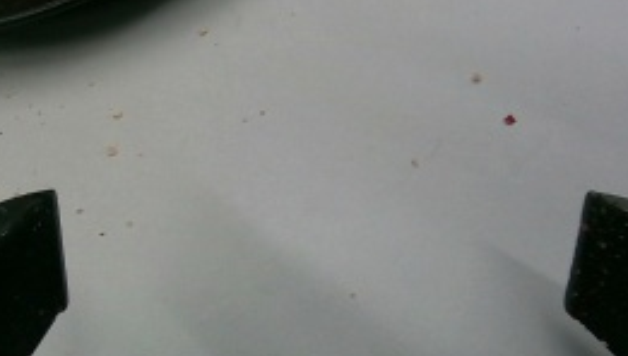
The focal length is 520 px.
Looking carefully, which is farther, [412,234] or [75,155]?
[75,155]

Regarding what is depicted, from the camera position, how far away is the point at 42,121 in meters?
0.15

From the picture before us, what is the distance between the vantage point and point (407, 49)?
5.95 inches

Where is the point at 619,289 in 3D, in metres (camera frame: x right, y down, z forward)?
(0.044, 0.016, 0.079)

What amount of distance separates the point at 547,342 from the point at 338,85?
0.265ft

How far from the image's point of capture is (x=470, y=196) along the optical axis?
0.12 meters

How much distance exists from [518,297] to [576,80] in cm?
6.1

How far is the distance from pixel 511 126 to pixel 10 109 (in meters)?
0.15

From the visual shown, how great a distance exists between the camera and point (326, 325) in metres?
0.11

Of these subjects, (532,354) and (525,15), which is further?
(525,15)

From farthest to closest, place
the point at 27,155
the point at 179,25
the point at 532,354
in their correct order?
the point at 179,25 → the point at 27,155 → the point at 532,354

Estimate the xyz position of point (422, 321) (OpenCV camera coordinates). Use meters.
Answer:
(0.022, 0.030, 0.112)

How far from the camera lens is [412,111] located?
0.14m

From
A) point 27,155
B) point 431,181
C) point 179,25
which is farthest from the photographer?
point 179,25

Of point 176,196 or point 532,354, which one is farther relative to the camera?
point 176,196

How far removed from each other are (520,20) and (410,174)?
0.06 m

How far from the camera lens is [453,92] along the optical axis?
14.1 centimetres

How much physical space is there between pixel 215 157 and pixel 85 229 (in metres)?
0.04

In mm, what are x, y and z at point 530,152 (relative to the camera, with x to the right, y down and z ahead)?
(51, -6, 129)

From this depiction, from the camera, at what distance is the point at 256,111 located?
0.15 m

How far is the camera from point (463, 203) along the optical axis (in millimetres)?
124

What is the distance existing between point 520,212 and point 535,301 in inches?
0.80

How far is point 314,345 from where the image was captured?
11.2 cm
